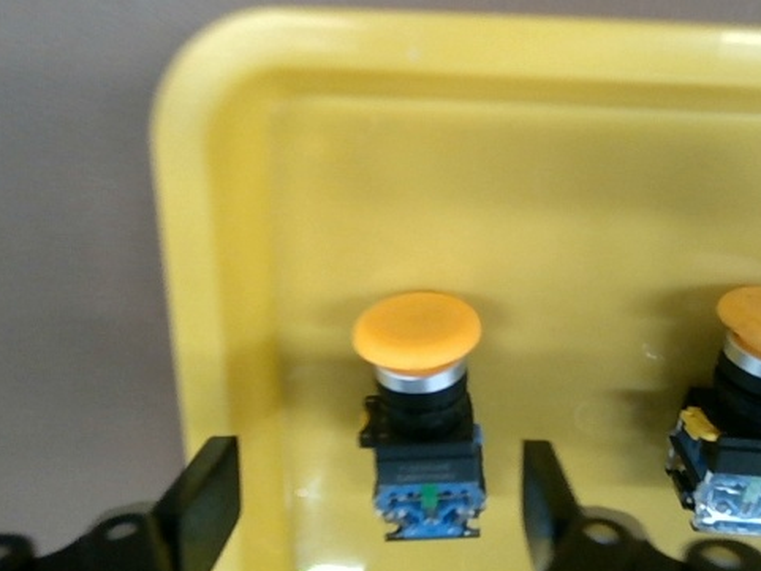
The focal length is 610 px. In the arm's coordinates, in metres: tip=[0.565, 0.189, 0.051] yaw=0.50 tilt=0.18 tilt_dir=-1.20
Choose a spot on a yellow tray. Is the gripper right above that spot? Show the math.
Yellow tray: pixel (586, 177)
Spot straight below the gripper: (392, 413)
Offset right in the image ~ 0.061 m
Offset up in the image ~ 0.068 m
Image right, in the arm's axes = (cos(yaw), sin(yaw)) = (cos(0.50), sin(0.50)) = (0.878, 0.479)
Image up, in the arm's axes = (-sin(yaw), cos(yaw)) = (-0.479, 0.878)
Move = offset right * image right + offset up * image up = 0.061 * (0.878, 0.479) + 0.068 * (-0.479, 0.878) = (0.021, 0.089) m
New position = tip + move = (0.565, 0.189) + (0.021, 0.089) = (0.586, 0.278) m
Distance to move = sqrt(0.021**2 + 0.089**2) = 0.091 m
Lined up (within 0.02 m)? 0.091 >= 0.02, so no
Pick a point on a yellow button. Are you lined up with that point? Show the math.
Yellow button: pixel (413, 334)
Spot straight below the gripper: (392, 413)
Offset right in the image ~ 0.007 m
Offset up in the image ~ 0.026 m
Image right, in the arm's axes = (cos(yaw), sin(yaw)) = (cos(0.50), sin(0.50)) = (0.878, 0.479)
Image up, in the arm's axes = (-sin(yaw), cos(yaw)) = (-0.479, 0.878)
Move = offset right * image right + offset up * image up = 0.007 * (0.878, 0.479) + 0.026 * (-0.479, 0.878) = (-0.006, 0.026) m
New position = tip + move = (0.565, 0.189) + (-0.006, 0.026) = (0.559, 0.215) m
Distance to move = sqrt((-0.006)**2 + 0.026**2) = 0.027 m
Lined up (within 0.02 m)? 0.027 >= 0.02, so no
